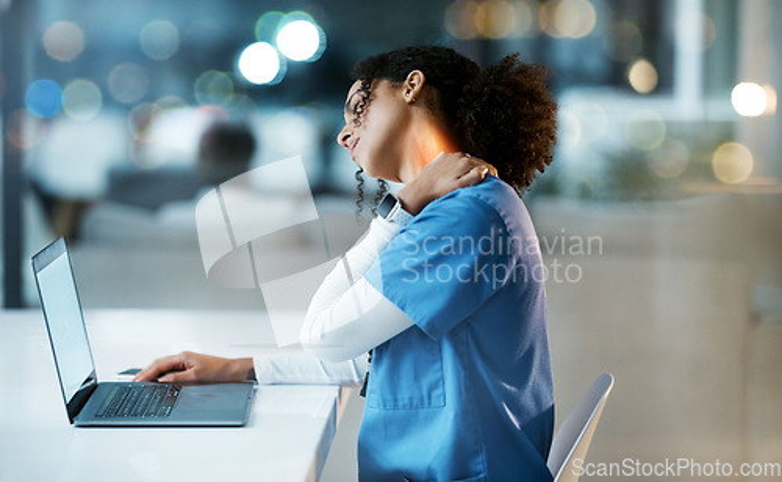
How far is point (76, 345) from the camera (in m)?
3.750
